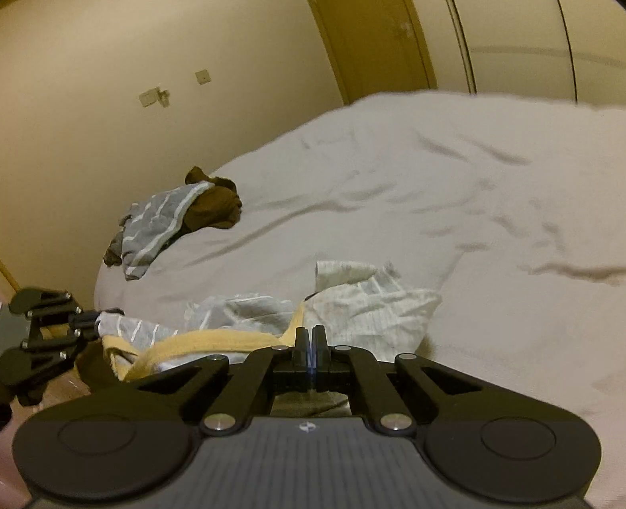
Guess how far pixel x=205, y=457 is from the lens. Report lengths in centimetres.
I'd say 4.2 cm.
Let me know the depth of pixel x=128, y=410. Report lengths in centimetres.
5.0 cm, roughly.
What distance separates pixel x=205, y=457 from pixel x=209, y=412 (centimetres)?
approx 1.4 cm
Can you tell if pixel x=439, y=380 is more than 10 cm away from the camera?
No
